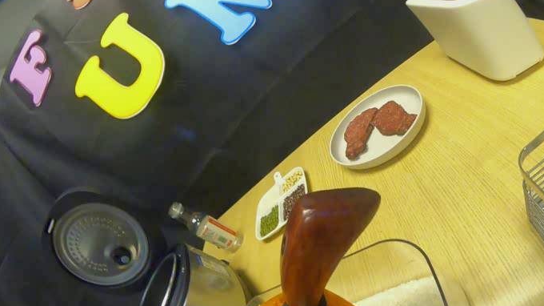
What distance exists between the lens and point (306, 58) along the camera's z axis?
0.654 meters

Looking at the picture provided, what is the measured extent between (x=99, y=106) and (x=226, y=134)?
0.467 meters

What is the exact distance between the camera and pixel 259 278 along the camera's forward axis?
0.436 m

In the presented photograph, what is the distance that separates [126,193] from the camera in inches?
32.76

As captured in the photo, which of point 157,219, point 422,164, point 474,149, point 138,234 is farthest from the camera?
point 157,219

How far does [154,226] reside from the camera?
1.447 feet

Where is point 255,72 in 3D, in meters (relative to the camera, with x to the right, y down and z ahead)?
(-0.050, -0.253, 0.677)

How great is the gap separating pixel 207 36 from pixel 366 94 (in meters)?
0.471

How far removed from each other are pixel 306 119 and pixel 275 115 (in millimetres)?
91

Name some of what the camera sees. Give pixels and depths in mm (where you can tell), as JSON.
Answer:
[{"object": "white box-shaped container", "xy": [477, 27], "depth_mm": 202}, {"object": "clear glass dish", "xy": [433, 291]}, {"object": "dark reddish-brown wooden spoon", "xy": [317, 252], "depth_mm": 85}]

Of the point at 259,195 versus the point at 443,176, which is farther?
the point at 259,195

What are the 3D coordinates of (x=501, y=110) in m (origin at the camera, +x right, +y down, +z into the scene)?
(0.310, -0.082, 0.242)

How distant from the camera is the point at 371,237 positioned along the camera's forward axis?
1.005ft

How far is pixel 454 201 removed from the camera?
0.236 m

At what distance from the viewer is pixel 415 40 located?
0.602 meters

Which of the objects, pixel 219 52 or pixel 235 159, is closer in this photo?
pixel 219 52

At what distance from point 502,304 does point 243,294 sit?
34.7cm

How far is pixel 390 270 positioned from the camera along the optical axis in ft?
0.805
